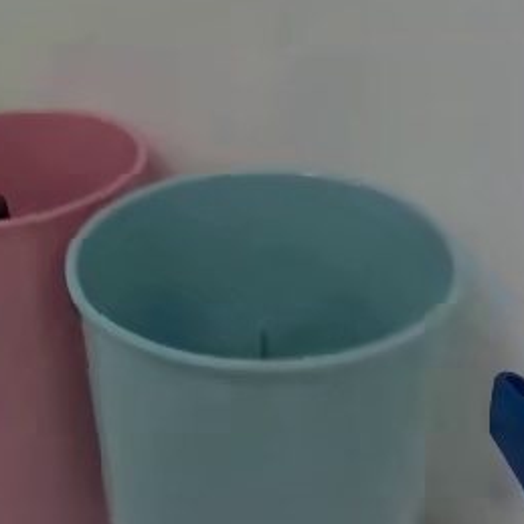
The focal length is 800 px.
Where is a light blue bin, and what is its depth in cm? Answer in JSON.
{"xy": [259, 397], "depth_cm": 26.8}
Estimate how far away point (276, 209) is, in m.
0.392
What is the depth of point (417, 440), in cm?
32.1
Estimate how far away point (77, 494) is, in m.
0.441
